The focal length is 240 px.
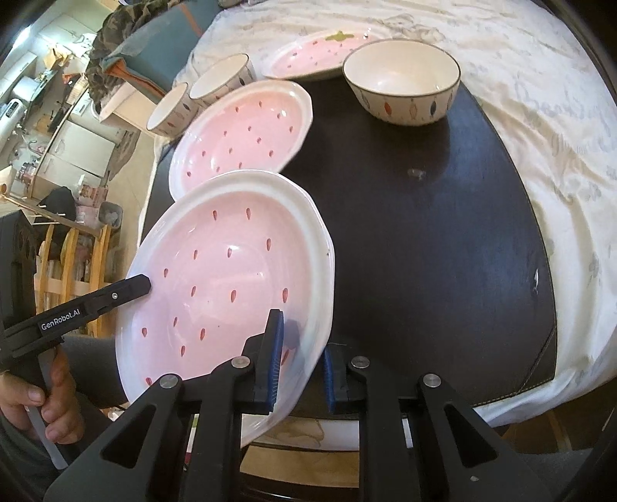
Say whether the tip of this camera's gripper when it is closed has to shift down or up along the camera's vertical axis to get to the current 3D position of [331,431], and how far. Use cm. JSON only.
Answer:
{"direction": "down", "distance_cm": 10.4}

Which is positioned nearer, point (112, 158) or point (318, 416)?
point (318, 416)

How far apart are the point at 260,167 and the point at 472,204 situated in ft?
0.692

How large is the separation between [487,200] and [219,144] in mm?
314

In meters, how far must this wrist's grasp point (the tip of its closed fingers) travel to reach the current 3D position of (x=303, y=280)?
0.028

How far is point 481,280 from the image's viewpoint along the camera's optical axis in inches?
5.56

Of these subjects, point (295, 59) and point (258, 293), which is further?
point (295, 59)

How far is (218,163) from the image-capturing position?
0.889 feet

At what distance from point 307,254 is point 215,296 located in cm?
8.7

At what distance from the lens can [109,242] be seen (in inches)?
52.90

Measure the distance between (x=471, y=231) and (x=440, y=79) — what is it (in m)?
0.153

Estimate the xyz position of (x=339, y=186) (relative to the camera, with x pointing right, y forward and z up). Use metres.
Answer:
(0.037, 0.205, 0.063)

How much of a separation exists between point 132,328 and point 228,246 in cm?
11.4

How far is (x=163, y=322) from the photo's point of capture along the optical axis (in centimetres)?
17.2

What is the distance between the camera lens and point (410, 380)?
0.071 metres

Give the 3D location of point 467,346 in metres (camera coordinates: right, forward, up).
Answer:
(0.125, 0.135, -0.066)

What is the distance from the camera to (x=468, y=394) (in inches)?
4.86

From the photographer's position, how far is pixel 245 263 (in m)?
0.155

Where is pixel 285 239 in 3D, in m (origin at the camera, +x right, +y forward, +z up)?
(-0.007, 0.132, 0.010)

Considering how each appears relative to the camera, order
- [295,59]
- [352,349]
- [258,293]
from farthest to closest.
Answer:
1. [295,59]
2. [258,293]
3. [352,349]

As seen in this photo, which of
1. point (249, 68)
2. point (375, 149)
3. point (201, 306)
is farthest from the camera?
point (249, 68)

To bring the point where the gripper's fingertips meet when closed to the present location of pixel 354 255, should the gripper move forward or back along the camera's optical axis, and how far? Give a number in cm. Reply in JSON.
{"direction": "forward", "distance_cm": 5.7}

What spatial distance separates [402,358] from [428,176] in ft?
0.493

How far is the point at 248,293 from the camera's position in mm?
150

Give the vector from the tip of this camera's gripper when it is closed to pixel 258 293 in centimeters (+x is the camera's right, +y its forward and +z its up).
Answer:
(-2.6, 1.6, 1.4)

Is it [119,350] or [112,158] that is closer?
[119,350]

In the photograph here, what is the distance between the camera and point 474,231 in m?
0.150
